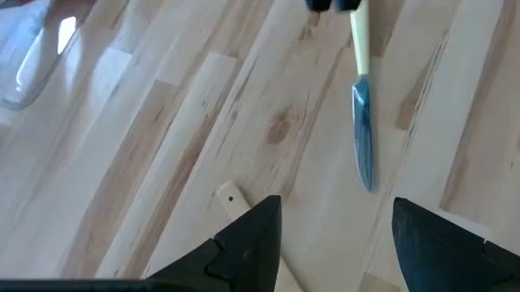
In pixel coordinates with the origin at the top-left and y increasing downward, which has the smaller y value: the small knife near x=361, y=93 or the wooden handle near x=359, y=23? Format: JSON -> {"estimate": "the wooden handle"}
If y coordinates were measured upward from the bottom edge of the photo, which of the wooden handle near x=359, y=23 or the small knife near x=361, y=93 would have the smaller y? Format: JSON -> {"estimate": "the small knife"}
